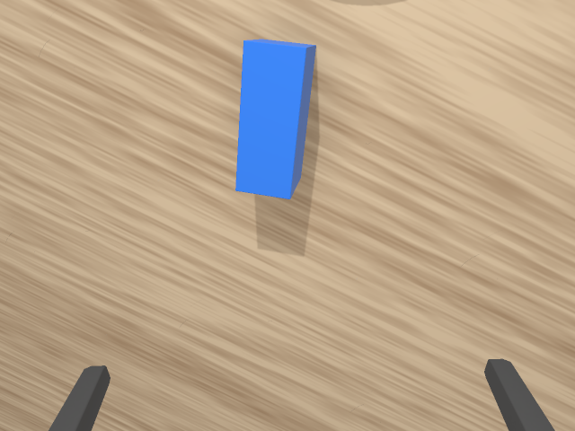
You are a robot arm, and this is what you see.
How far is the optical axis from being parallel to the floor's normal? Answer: approximately 25°
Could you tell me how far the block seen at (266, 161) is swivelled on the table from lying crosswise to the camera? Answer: approximately 84°
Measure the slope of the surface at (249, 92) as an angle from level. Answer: approximately 0°
